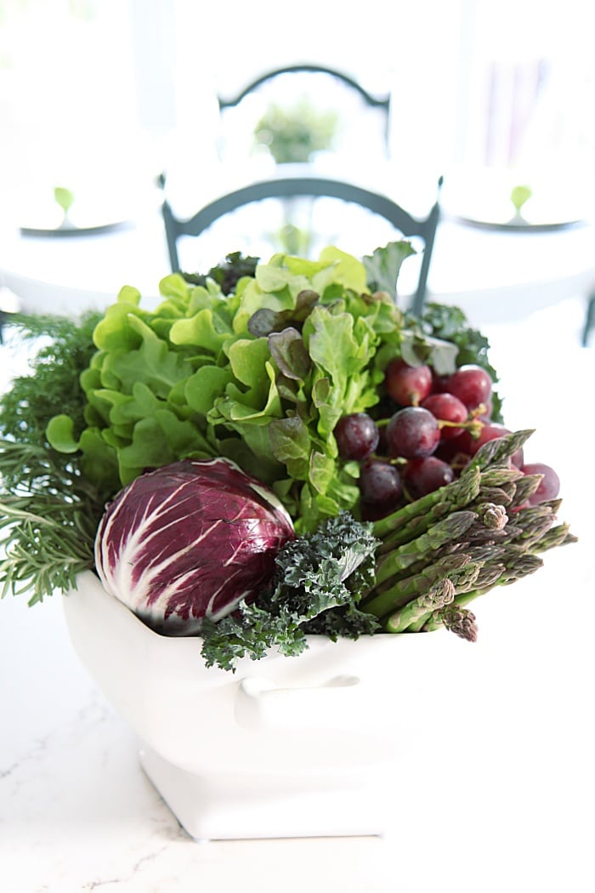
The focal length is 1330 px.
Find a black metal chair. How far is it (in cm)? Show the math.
Position in the image: (317, 192)
Edge pixels: (161, 206), (437, 224)
Size in the image = sqrt((437 - 161)^2 + (224 - 206)^2) = 277 px
Real size: about 40.4 cm
Depth = focal length * real size / size in the image = 1330 * 40.4 / 277 = 194.0 cm
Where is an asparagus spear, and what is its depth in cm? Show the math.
Position in the image: (462, 543)
Edge pixels: (376, 617), (539, 475)
Size in the image = sqrt((539 - 376)^2 + (617 - 475)^2) = 216 px
Real size: about 13.2 cm
Depth = focal length * real size / size in the image = 1330 * 13.2 / 216 = 81.3 cm
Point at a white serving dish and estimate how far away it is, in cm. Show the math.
Position in the image: (267, 721)
Edge pixels: (88, 672), (438, 743)
Size in the image = sqrt((438 - 88)^2 + (743 - 672)^2) = 357 px
Real size: about 21.1 cm
Depth = focal length * real size / size in the image = 1330 * 21.1 / 357 = 78.6 cm
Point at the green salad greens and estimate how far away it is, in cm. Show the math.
Position in the image: (244, 378)
Edge pixels: (48, 429), (450, 343)
Size in the image = sqrt((450 - 48)^2 + (429 - 343)^2) = 411 px
Real size: about 28.0 cm
Depth = focal length * real size / size in the image = 1330 * 28.0 / 411 = 90.6 cm
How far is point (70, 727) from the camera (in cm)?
92.6
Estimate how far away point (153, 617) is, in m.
0.808
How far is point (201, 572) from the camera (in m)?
0.802
